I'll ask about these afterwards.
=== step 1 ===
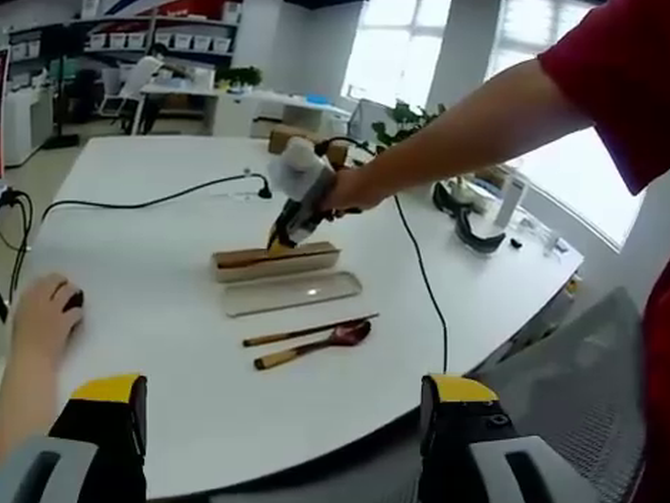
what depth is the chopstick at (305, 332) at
412 mm
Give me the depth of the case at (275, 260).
502 mm
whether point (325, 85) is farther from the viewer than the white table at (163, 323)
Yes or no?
yes
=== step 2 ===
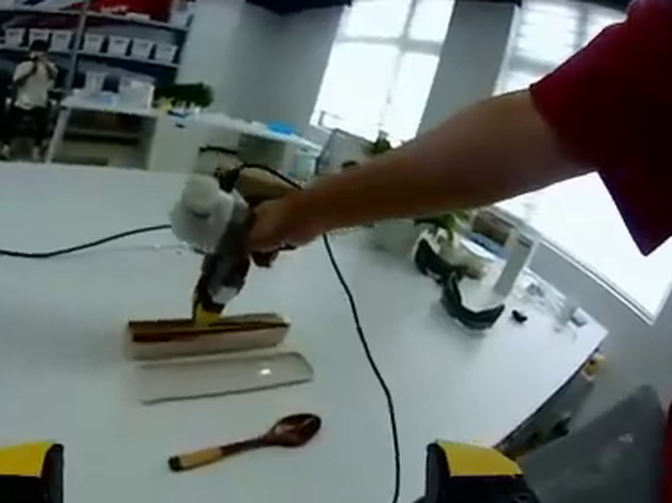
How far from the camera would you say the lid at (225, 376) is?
439 mm
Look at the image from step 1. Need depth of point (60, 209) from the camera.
445 mm
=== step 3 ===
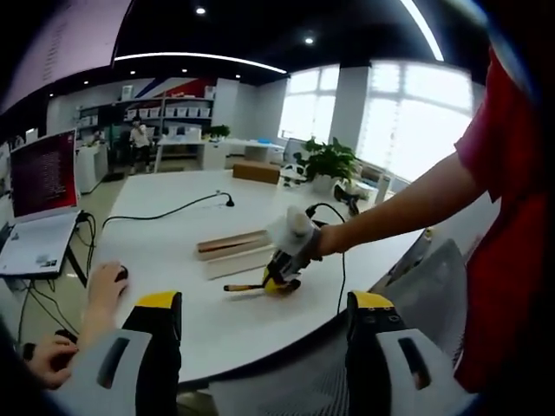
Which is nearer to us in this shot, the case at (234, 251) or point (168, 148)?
the case at (234, 251)
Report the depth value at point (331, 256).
563 mm
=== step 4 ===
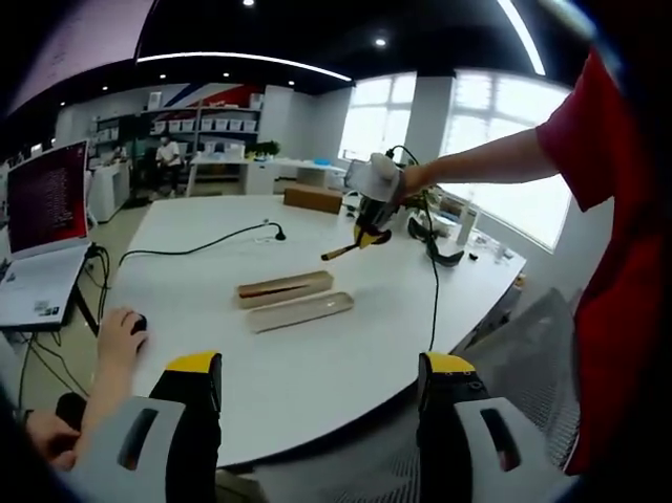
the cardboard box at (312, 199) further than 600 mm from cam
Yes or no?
yes
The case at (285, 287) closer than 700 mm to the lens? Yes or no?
yes
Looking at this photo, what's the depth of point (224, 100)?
4273 mm
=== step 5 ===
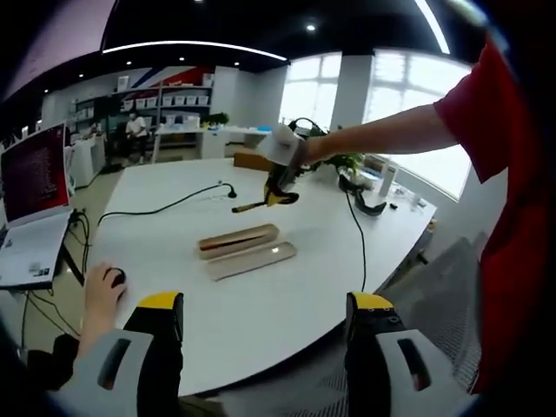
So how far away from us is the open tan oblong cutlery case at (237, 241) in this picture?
484 mm
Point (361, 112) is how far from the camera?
2473 mm
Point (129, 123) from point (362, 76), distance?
5330 mm
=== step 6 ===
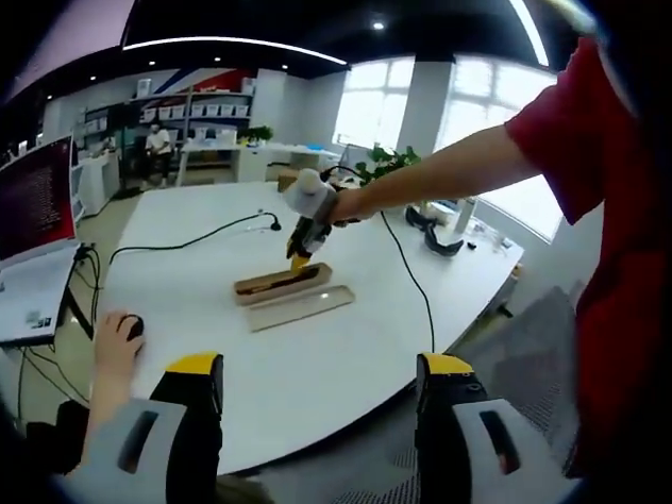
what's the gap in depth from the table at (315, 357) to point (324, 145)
4455 mm
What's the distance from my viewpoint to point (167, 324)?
314 mm
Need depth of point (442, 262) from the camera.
780 mm
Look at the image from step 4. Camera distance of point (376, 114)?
3565 mm
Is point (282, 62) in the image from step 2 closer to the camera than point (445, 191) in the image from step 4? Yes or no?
no
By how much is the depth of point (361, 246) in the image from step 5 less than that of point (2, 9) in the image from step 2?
2493 mm
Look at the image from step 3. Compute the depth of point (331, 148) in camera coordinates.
1087 mm
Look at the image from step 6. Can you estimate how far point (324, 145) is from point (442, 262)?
4786 mm
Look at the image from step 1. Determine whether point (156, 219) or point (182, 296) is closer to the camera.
point (182, 296)
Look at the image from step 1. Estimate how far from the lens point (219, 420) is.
265 mm
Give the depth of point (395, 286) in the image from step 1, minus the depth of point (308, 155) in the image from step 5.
199 mm
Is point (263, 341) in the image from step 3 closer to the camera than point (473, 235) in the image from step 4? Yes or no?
yes
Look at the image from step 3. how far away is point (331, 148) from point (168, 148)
4949 mm
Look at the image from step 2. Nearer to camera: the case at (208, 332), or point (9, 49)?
the case at (208, 332)
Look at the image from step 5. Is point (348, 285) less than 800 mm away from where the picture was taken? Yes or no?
yes
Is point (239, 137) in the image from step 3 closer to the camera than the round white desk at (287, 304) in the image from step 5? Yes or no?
no
